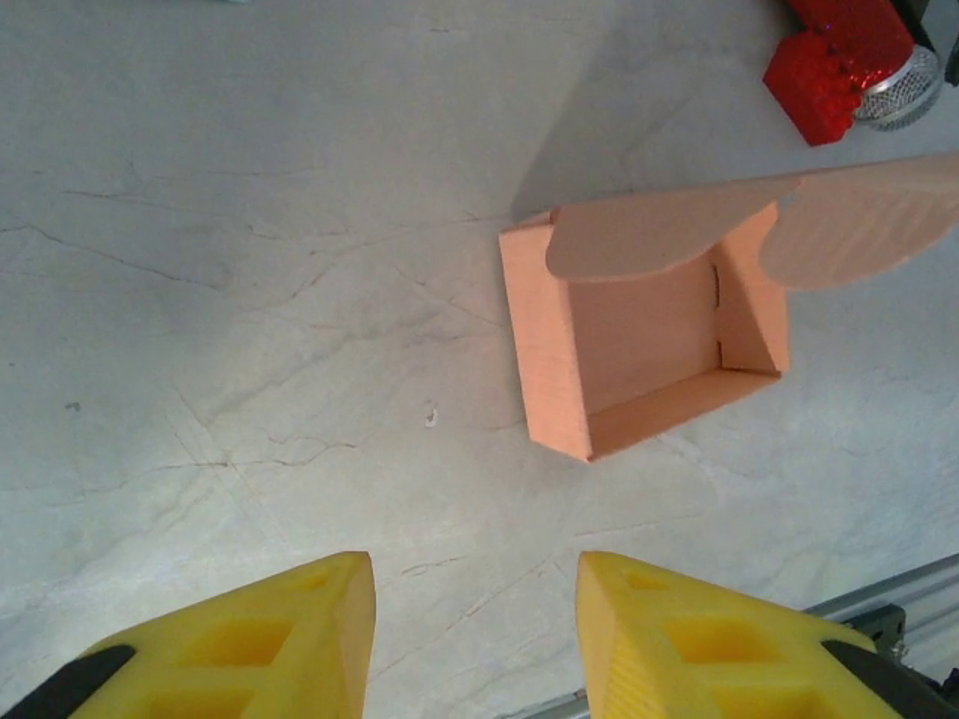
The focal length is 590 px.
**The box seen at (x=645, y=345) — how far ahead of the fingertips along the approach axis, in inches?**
9.0 in

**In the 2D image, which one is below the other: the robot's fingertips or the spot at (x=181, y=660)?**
the spot at (x=181, y=660)

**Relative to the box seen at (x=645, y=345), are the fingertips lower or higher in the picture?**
lower

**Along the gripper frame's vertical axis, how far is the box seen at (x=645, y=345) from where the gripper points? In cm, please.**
6.2 cm down

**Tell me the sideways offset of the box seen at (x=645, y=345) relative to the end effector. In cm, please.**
9.6 cm to the right

